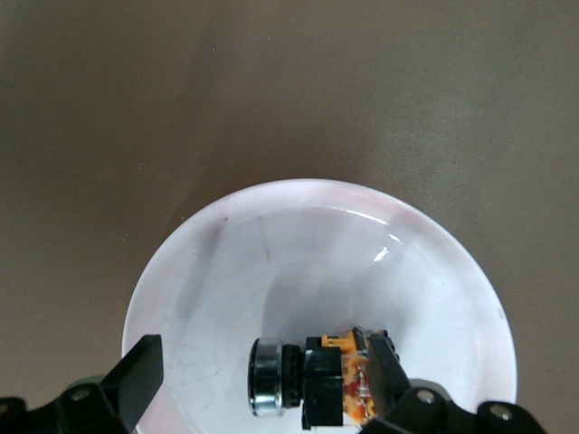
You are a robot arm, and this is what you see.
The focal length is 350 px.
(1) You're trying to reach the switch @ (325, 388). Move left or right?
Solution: right
